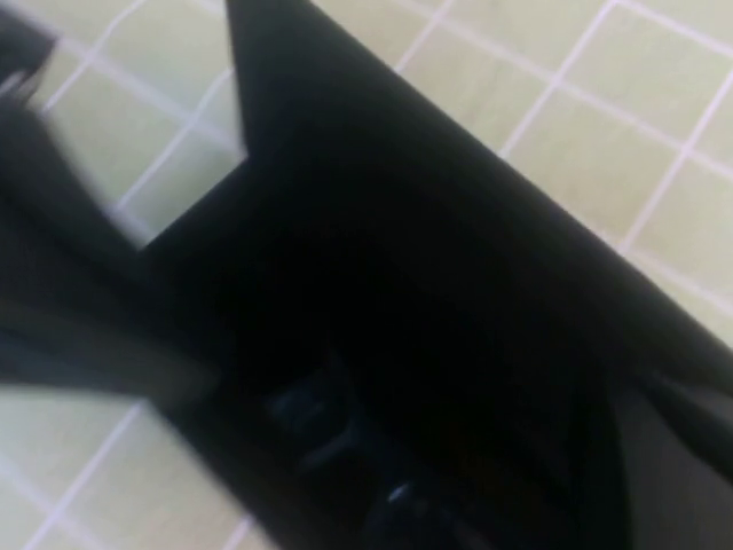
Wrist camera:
point column 600, row 476 camera range:
101 mm
point column 132, row 419 camera range:
216 mm
point column 687, row 198 camera range:
230 mm
point column 656, row 455 camera range:
86 mm
point column 173, row 116 camera range:
255 mm
point column 640, row 201 camera range:
231 mm
